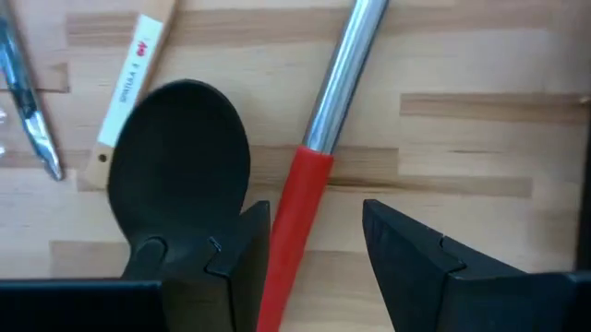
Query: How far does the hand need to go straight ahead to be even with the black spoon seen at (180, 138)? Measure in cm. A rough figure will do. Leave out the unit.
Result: 4
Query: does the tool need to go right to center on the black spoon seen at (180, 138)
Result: No.
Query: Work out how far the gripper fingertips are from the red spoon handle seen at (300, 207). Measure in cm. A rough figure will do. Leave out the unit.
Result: 4
